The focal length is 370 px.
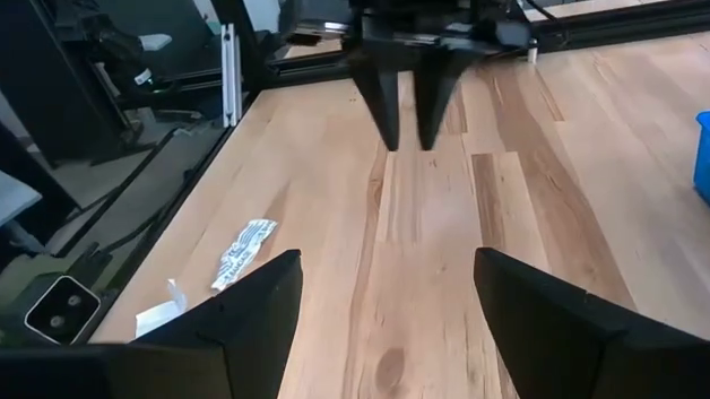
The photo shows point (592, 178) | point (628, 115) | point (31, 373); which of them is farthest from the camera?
point (628, 115)

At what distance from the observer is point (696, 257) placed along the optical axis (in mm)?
244

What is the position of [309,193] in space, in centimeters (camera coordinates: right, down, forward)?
(-4.7, -0.6, 38.1)

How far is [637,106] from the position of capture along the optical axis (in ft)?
1.231

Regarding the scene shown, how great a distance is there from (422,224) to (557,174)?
133 mm

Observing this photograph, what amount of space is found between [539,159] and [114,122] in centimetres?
273.6

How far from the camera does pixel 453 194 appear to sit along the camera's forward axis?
0.336 metres

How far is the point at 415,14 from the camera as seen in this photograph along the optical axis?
24.0 centimetres

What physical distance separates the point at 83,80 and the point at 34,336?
2487mm

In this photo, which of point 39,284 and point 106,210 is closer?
point 39,284

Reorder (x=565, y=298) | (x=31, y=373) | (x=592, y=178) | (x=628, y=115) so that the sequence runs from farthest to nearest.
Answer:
(x=628, y=115) → (x=592, y=178) → (x=565, y=298) → (x=31, y=373)

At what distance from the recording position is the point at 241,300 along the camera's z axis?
7.2 cm

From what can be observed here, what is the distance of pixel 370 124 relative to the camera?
1.500 ft

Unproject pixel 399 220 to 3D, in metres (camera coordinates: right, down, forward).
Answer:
(0.040, 0.019, 0.327)

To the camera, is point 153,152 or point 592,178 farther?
point 153,152

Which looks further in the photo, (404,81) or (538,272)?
(404,81)

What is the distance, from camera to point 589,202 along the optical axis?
29.6cm

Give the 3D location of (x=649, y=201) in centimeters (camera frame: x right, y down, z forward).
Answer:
(23.3, 0.2, 28.5)

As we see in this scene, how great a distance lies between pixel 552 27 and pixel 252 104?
1.480ft

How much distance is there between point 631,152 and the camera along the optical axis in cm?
32.9

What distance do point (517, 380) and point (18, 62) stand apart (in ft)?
9.333

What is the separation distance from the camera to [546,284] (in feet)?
0.259

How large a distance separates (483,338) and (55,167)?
3.008 metres
